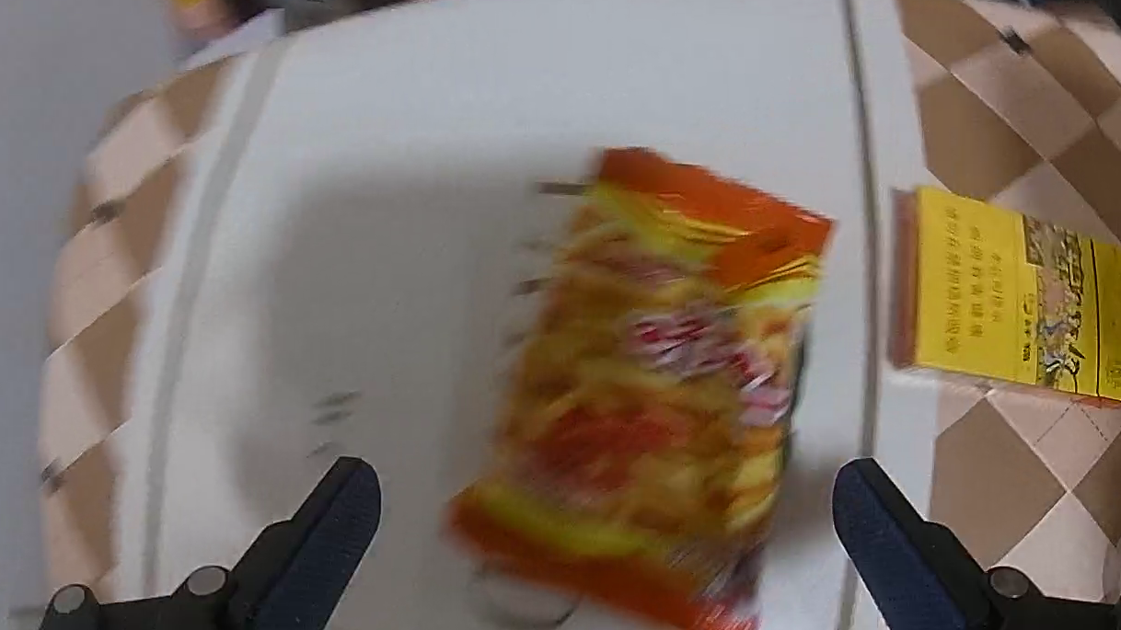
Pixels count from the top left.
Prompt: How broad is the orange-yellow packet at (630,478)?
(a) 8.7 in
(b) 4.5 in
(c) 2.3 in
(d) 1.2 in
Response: c

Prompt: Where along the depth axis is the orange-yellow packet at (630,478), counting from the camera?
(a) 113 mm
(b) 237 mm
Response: a

